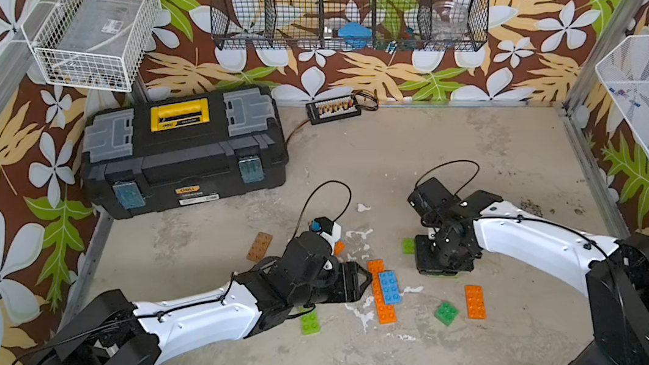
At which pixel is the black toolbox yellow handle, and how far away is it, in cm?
(163, 150), 90.9 cm
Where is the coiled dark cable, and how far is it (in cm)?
(377, 106), 123.1 cm
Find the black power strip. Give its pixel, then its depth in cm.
(320, 112), 120.1 cm
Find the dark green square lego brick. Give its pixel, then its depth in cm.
(445, 312), 86.4 cm
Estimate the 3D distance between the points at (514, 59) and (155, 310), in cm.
102.6
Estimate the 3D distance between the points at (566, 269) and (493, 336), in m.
0.40
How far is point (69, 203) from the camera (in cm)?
92.0
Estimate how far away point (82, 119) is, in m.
0.97
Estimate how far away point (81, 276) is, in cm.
97.4
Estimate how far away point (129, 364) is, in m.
0.43
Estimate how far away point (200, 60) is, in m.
1.16
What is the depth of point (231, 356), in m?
0.83
